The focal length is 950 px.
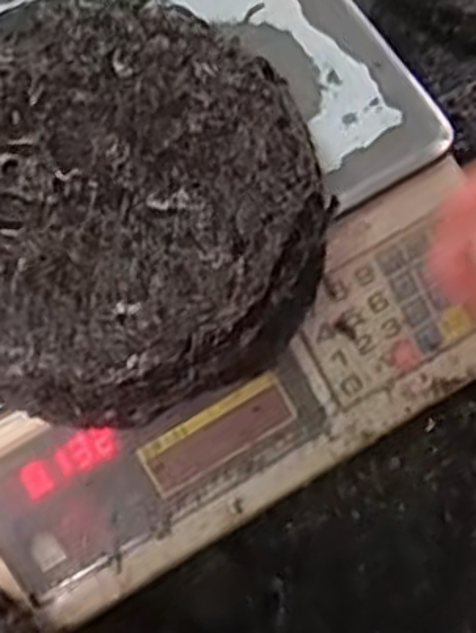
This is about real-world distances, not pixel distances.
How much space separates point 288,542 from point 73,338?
295mm

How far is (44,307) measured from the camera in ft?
1.298

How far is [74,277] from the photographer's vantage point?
1.322ft

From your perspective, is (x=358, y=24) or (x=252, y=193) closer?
(x=252, y=193)

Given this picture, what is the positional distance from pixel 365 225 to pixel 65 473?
20.3 centimetres

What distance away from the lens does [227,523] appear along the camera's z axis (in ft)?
1.692

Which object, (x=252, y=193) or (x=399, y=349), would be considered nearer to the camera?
(x=252, y=193)

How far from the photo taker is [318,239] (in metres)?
0.427

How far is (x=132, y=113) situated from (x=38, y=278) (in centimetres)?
9.5

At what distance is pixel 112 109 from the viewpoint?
44.3cm

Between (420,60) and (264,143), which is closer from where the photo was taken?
(264,143)

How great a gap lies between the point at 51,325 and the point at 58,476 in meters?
0.134

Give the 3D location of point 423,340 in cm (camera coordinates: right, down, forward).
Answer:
(10.3, 1.3, 52.3)

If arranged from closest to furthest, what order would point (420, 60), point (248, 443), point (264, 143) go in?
point (264, 143) → point (248, 443) → point (420, 60)

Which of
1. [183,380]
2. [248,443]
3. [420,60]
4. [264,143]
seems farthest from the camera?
[420,60]

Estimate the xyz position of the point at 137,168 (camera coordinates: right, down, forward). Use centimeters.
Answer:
(-4.5, -6.7, 43.0)

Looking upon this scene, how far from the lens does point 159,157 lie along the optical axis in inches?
17.04

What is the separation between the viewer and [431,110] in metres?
0.497

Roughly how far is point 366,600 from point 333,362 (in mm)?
197

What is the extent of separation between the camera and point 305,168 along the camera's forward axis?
42.7 centimetres

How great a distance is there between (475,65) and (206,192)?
297 mm

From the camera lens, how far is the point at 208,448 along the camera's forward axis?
510mm

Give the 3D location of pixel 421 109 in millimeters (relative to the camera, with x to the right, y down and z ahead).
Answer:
(97, -110, 495)
